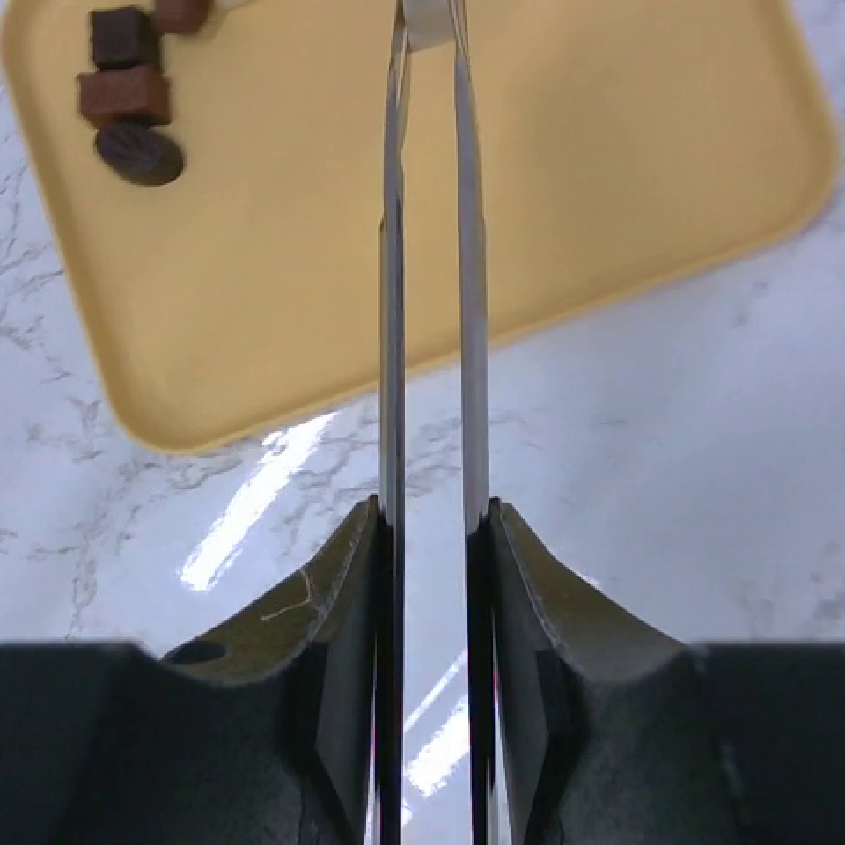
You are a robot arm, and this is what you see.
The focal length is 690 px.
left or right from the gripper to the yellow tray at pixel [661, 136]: Right.
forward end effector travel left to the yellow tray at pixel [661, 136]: 7 inches.
